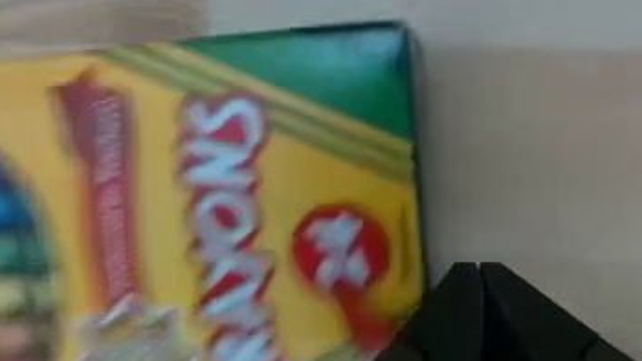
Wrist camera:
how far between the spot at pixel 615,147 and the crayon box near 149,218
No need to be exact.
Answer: 3 inches.
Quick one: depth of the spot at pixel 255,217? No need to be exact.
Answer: 4 inches.
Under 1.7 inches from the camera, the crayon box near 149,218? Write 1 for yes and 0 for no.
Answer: 0
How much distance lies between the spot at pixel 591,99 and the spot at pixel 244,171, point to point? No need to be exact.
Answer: 3 inches.
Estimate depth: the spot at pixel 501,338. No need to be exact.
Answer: 3 inches.
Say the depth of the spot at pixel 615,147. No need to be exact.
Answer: 4 inches.
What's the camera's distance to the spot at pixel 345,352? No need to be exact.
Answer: 4 inches.
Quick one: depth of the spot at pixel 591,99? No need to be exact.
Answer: 4 inches.
